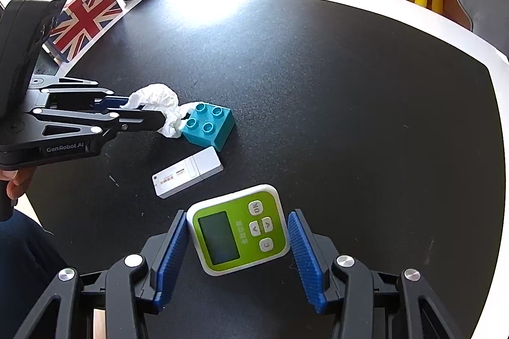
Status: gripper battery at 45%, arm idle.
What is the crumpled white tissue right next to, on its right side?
The teal toy brick

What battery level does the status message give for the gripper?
The gripper battery is at 45%.

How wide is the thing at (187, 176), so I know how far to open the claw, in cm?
2.1 cm, roughly.

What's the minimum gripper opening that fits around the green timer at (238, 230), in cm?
Around 4.7 cm, I'd say.

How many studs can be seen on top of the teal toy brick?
Four studs

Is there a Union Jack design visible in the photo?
Yes, a Union Jack design is visible in the upper left corner.

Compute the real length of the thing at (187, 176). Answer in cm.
It measures roughly 5.7 cm.

